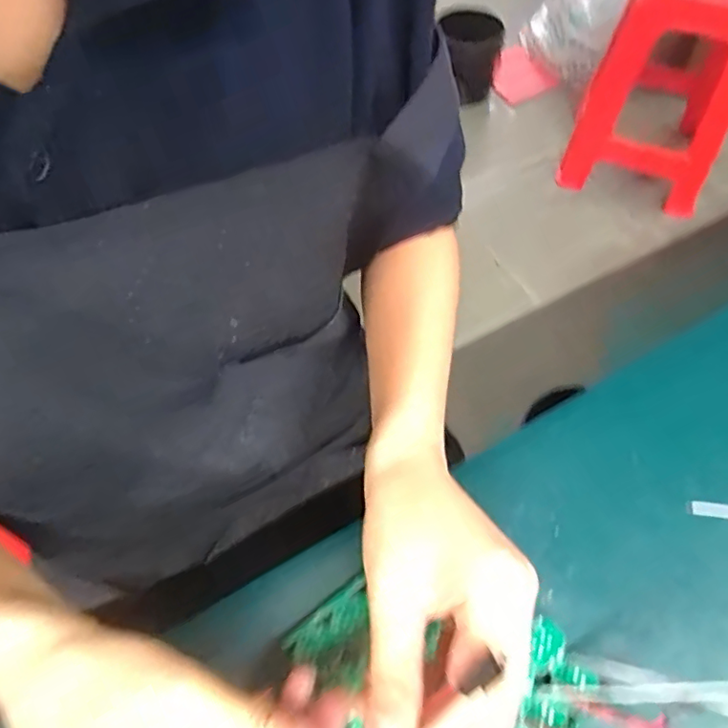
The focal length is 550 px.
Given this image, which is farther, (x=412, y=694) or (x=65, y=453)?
(x=65, y=453)

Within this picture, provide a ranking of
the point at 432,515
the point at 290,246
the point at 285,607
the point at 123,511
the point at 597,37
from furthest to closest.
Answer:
the point at 597,37 > the point at 123,511 > the point at 285,607 > the point at 290,246 > the point at 432,515

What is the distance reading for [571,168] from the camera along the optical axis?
142.2 cm

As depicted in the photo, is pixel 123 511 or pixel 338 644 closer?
pixel 338 644

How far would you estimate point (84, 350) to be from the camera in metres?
0.225

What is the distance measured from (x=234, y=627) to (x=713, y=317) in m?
1.419

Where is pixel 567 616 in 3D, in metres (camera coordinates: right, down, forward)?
(0.110, 0.137, 0.284)

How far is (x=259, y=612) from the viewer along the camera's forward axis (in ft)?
0.922

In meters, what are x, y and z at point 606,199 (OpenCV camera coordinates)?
(0.639, -0.433, 1.409)

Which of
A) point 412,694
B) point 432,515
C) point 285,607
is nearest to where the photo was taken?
point 412,694

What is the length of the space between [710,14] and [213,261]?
1.414m

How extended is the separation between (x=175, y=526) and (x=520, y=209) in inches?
63.28

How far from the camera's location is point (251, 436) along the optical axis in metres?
0.342

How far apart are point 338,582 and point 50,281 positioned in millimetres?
189

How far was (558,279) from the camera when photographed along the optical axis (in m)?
1.567

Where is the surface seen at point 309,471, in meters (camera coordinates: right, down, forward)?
(-0.042, 0.084, 0.427)

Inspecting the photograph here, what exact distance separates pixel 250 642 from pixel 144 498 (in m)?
0.099

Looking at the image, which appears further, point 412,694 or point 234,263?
point 234,263

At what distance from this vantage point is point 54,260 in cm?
19.7

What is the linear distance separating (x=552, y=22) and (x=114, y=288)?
5.940ft

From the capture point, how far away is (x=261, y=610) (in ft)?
0.925

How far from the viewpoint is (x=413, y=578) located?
7.93 inches

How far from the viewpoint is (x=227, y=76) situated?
0.205m
